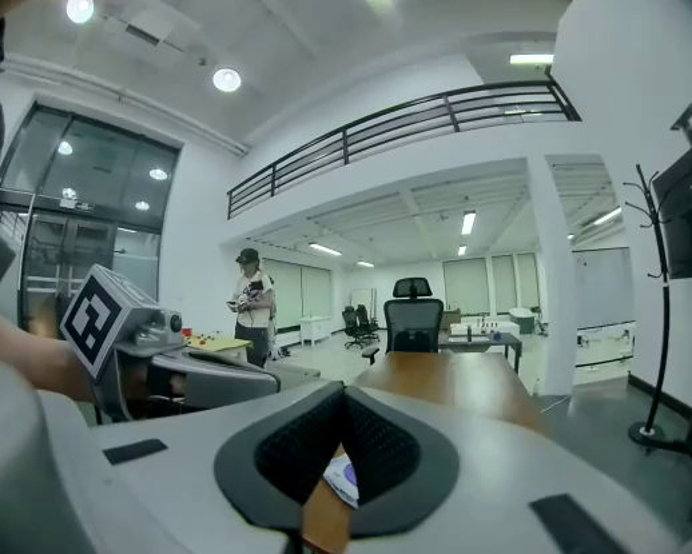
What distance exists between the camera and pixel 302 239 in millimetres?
4809

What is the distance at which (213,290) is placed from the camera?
12.959 feet

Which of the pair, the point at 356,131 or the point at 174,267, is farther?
the point at 174,267

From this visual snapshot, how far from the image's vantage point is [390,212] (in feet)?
11.500

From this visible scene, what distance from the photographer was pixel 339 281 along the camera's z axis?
643.2cm

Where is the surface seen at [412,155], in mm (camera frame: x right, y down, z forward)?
(741, -1380, 2053)

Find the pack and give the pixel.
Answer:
(341, 478)

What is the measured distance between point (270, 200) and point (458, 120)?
296.6cm

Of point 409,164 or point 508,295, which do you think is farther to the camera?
point 508,295

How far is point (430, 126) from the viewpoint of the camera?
213.9cm

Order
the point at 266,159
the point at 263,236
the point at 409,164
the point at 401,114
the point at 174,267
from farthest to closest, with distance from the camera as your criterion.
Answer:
1. the point at 263,236
2. the point at 266,159
3. the point at 174,267
4. the point at 401,114
5. the point at 409,164

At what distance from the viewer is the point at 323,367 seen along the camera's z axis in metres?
3.880

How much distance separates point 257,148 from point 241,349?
4.588 m

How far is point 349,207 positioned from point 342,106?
6.079 feet

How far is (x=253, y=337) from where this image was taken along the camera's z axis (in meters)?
1.843

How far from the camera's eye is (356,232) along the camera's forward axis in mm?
4341

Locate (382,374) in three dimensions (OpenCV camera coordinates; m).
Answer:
(0.148, 0.393, 0.758)

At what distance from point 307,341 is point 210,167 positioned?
540.0 cm
